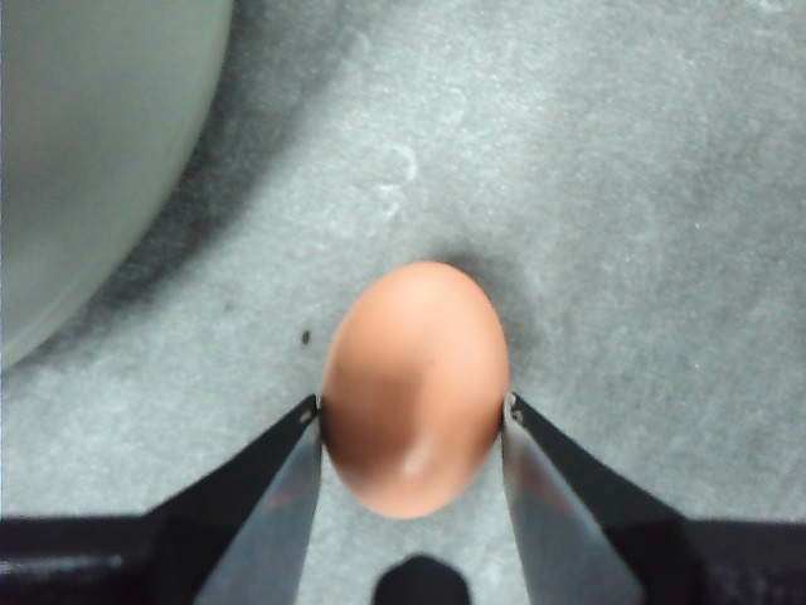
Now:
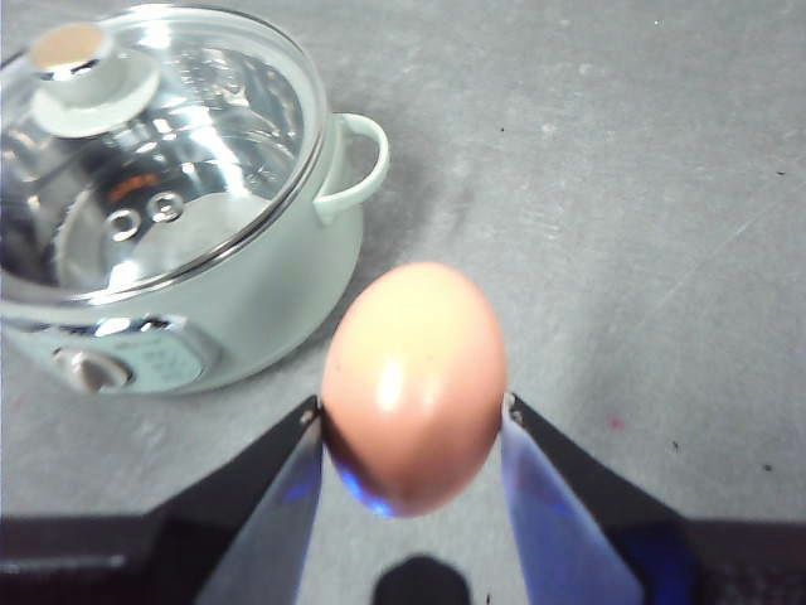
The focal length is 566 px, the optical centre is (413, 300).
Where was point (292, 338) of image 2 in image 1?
[16, 337]
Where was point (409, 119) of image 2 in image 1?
out of view
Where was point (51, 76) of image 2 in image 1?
out of view
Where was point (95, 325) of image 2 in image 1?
out of view
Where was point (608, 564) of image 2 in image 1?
on the gripper
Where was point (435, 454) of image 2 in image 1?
moved
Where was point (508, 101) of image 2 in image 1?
out of view
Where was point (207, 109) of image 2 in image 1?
out of view
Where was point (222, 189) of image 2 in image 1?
out of view
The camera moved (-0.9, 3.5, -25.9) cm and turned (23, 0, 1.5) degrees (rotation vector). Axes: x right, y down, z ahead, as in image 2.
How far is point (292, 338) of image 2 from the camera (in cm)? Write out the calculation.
In image 1: (16, 337)
Lens distortion: small
With the camera's turn undone = (16, 337) rotated by (-23, 0, -1.5) degrees = (-28, 598)
Disparity in x = -28 − 292 = -320 px
Pixels from centre = -28 − 413 = -441 px
Depth = (focal length × move right − pixels from centre × move ahead) / disparity = (566 × (-0.9) − (-441) × (-25.9)) / (-320) = (-509.4 − 11421.9) / (-320) = -11931.3 / (-320) = 37.3 cm
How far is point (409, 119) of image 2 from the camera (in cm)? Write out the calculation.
In image 1: out of view, so can't triangulate
Estimated depth ≈ 52.3 cm
